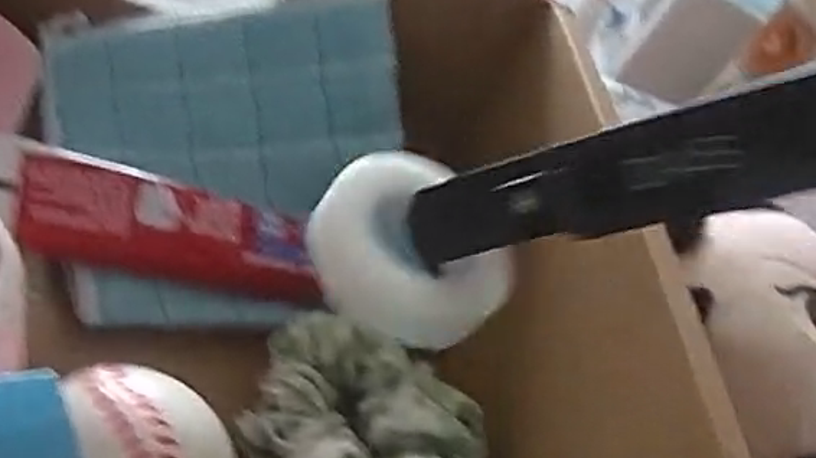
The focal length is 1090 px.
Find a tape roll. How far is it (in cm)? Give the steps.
Position in the image: (394, 259)
Opposite edges: (340, 171), (463, 338)
Size in the image = sqrt((463 - 340)**2 + (338 - 171)**2) = 207 px
Real size ~ 4.6 cm
Depth = focal length * real size / size in the image = 1090 * 4.6 / 207 = 24.2 cm
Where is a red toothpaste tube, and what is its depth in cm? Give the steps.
Position in the image: (163, 223)
Opposite edges: (155, 279), (181, 186)
Size in the image = sqrt((181 - 155)**2 + (279 - 186)**2) = 97 px
Real size ~ 3.2 cm
Depth = focal length * real size / size in the image = 1090 * 3.2 / 97 = 36.0 cm
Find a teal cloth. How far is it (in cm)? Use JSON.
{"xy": [235, 79], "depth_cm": 40.2}
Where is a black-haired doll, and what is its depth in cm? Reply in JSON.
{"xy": [812, 339], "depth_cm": 34.3}
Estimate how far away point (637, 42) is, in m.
1.31
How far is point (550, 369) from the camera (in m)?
0.34
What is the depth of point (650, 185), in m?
0.18
